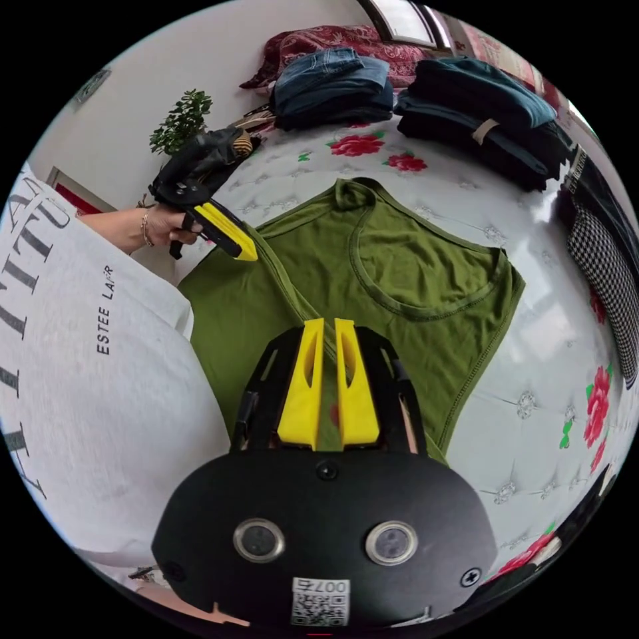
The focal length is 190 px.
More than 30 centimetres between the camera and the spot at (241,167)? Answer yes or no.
yes
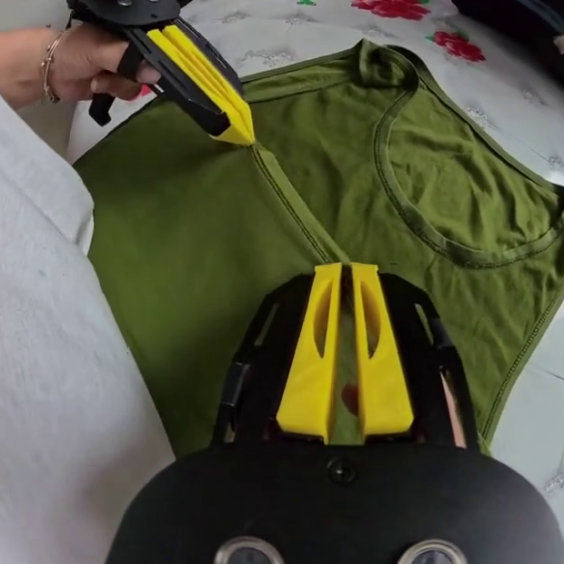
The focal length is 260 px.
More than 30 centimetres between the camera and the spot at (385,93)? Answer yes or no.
no
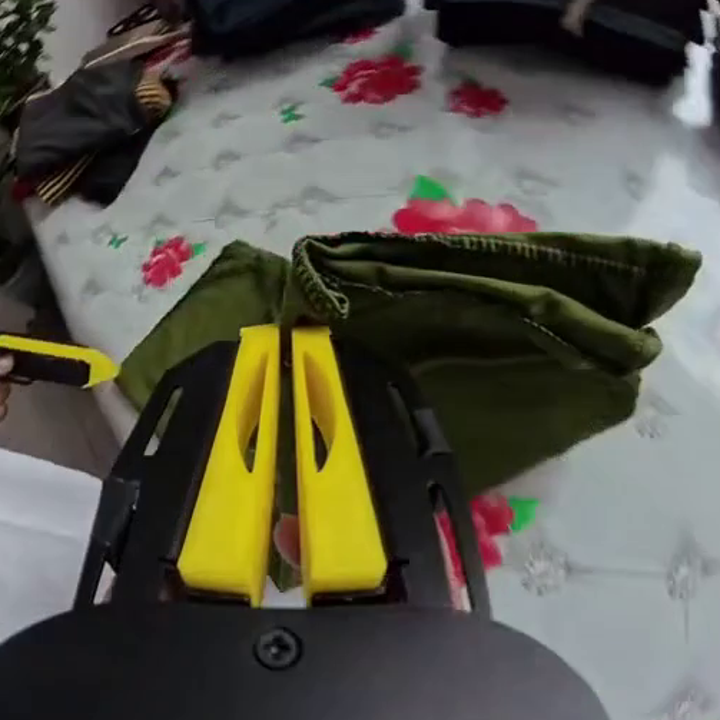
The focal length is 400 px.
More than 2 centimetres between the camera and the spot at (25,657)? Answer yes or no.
yes
